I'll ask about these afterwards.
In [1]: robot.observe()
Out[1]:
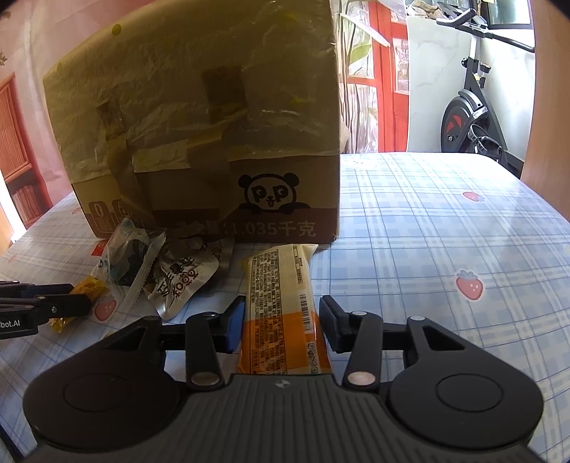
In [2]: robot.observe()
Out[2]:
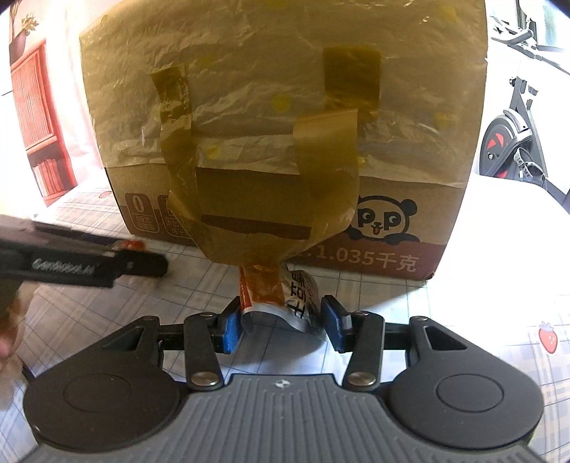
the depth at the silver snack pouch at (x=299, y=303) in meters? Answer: 0.126 m
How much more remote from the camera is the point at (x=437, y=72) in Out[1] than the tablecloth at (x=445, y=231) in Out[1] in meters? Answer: 0.920 m
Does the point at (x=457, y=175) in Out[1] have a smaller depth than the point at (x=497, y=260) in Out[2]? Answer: no
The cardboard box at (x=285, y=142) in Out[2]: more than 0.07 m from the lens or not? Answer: yes
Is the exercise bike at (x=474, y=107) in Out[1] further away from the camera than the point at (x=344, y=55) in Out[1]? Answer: yes
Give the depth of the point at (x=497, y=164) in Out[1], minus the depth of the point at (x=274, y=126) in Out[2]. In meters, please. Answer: 0.208 m
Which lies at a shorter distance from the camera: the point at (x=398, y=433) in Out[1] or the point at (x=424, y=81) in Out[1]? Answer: the point at (x=398, y=433) in Out[1]
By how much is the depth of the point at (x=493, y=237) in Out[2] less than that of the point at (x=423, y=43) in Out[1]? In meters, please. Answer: 0.853 m
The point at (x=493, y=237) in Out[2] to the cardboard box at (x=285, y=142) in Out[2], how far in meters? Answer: 0.228 m
